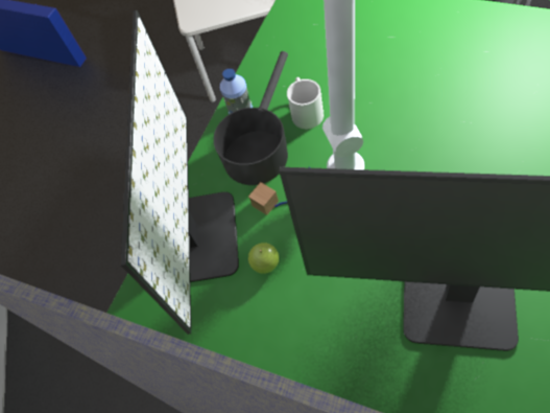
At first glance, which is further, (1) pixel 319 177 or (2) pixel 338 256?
(2) pixel 338 256

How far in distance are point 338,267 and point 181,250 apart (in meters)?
0.308

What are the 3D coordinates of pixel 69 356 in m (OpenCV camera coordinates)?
(-0.801, 0.581, 2.190)

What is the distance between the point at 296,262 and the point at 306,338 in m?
0.170

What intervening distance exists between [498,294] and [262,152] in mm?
640

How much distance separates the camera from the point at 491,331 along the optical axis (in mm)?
1081

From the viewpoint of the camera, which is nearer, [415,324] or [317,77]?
[415,324]

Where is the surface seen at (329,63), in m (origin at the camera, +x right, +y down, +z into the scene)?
(0.099, -0.260, 0.993)

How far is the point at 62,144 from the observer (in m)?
2.741

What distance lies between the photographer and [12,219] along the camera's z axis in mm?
2562

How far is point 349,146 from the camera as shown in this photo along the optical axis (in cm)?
117.6

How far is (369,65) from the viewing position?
4.862ft

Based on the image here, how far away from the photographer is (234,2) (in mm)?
2382

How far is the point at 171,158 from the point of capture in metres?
1.128

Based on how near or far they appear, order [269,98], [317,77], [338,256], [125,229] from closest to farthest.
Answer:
[125,229] → [338,256] → [269,98] → [317,77]

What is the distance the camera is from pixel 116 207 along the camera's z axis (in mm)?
2505

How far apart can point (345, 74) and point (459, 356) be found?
1.921 ft
